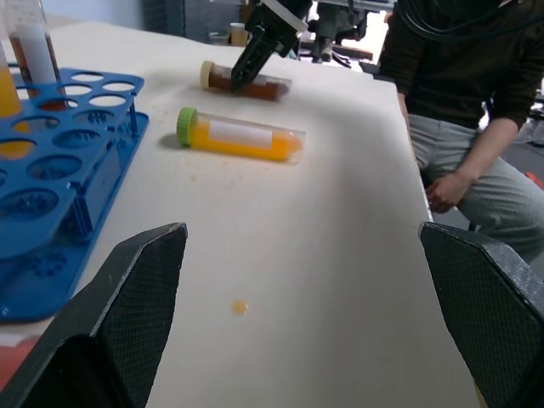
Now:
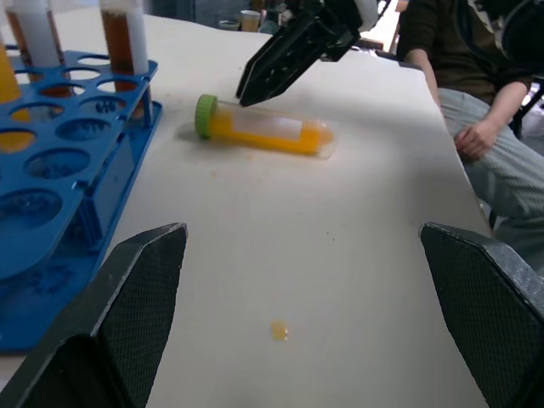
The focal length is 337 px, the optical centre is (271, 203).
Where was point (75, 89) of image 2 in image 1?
[69, 103]
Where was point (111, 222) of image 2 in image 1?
[100, 217]
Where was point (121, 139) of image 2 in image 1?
[109, 147]
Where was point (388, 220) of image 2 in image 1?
[344, 217]
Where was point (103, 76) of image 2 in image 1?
[94, 92]
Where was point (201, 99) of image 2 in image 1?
[181, 112]
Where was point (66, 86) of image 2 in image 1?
[62, 100]
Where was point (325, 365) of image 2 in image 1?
[276, 331]
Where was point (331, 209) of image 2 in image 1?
[295, 208]
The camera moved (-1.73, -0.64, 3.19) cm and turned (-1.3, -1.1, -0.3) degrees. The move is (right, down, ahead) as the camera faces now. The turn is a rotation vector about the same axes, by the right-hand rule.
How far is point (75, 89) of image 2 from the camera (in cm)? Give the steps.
In image 1: (69, 103)
Lens distortion: small
With the camera's turn undone = (69, 103) rotated by (1.3, 1.1, 0.3) degrees = (77, 95)
Shift in y = 95 - 89 = 6 px, too small to triangulate
Estimated depth ~ 25.0 cm
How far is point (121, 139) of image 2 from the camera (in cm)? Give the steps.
In image 1: (109, 147)
Lens distortion: small
With the camera's turn undone = (109, 147) rotated by (1.3, 1.1, 0.3) degrees = (117, 139)
Shift in x = 117 - 121 = -4 px, too small to triangulate
Estimated depth ~ 20.1 cm
